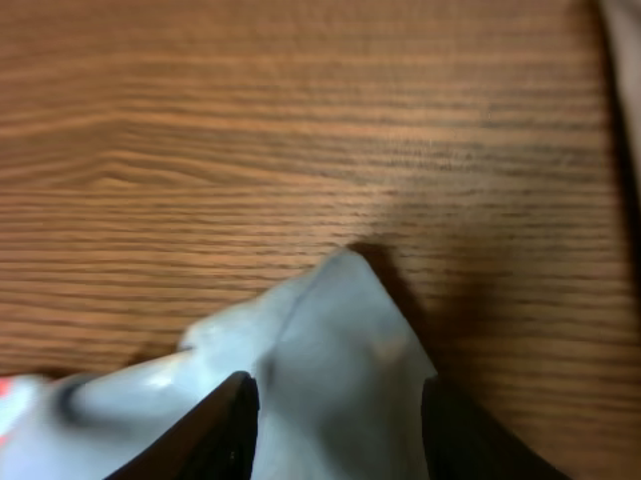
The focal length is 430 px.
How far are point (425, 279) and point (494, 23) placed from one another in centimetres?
7.8

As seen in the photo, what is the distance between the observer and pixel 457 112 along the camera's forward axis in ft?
0.415

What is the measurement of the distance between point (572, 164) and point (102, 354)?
16.3 centimetres

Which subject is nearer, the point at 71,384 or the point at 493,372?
the point at 493,372

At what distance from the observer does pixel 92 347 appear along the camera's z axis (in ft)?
0.506

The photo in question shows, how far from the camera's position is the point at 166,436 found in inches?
2.57

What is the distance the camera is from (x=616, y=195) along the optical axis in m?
0.116

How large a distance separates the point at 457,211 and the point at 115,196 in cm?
11.5

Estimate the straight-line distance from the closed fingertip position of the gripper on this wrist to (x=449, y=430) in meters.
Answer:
0.029

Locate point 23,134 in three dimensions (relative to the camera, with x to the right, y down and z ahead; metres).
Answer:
(-0.109, -0.039, 0.162)

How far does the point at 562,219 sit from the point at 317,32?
0.307 ft

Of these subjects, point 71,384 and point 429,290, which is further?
point 71,384

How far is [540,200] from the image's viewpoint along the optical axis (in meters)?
0.121

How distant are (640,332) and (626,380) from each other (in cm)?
1.4

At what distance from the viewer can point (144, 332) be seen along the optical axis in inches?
5.89

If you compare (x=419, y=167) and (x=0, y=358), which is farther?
(x=0, y=358)

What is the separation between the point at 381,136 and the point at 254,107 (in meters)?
0.043

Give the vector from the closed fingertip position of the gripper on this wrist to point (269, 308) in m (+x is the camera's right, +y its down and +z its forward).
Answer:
(-0.019, -0.014, 0.035)

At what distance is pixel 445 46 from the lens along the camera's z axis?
0.127 meters

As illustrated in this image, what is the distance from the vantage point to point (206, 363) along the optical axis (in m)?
0.132

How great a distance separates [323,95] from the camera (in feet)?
0.446

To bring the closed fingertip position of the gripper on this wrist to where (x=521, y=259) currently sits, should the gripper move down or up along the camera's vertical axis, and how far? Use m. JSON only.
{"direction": "up", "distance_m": 0.029}

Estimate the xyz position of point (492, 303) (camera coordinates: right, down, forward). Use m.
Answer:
(0.050, 0.018, 0.124)

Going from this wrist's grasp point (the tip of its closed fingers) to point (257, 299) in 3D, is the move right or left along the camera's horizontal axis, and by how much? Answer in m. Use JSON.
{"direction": "left", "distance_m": 0.024}

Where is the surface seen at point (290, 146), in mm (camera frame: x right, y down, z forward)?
(-9, -30, 138)
